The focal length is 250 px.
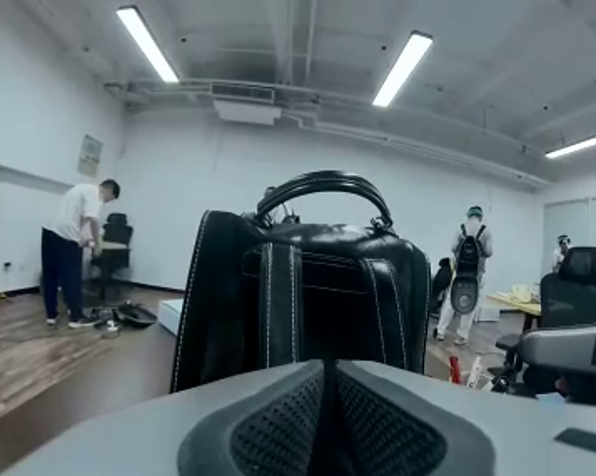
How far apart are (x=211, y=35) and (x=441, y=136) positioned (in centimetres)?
396.7

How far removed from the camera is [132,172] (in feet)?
13.039

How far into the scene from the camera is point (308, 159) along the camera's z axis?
409.9 cm

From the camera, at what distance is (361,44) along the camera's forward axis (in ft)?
8.896

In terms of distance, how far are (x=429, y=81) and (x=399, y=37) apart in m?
0.961

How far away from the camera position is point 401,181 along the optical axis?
4079 mm

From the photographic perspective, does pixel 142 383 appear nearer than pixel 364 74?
Yes

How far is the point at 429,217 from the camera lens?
4074 mm

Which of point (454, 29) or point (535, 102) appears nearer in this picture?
point (454, 29)

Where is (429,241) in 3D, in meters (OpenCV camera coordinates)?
(2.315, 0.061, 4.064)

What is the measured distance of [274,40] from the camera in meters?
2.726

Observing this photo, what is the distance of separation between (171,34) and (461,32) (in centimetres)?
360.6

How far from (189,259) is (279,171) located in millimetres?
2052

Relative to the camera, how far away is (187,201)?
4.001 metres

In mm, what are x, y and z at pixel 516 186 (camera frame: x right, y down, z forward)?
(4610, -1120, 4144)

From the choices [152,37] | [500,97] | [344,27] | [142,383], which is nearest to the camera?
[142,383]

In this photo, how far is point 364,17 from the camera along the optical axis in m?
2.284

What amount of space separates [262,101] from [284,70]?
56.6 cm

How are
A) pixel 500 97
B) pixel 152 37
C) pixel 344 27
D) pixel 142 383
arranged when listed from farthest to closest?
pixel 500 97
pixel 344 27
pixel 152 37
pixel 142 383

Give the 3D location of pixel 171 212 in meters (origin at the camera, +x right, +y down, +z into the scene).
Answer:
(-2.094, -0.407, 3.981)

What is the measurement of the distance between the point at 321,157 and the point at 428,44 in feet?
8.344

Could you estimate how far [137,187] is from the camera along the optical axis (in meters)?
3.971

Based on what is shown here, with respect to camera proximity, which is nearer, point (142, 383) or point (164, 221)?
point (142, 383)
